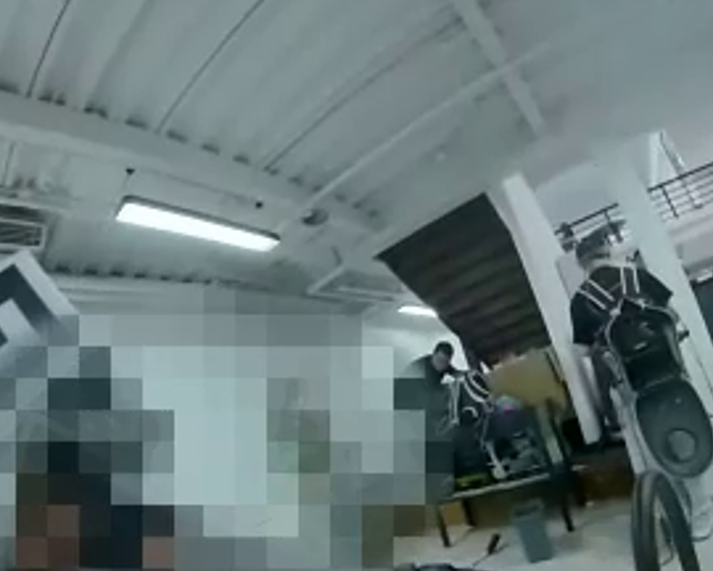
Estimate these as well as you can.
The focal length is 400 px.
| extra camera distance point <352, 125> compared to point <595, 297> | 0.91 m |
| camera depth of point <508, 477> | 2.55 m |
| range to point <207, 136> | 2.35 m |
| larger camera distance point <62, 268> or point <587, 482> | Point <62, 268> |
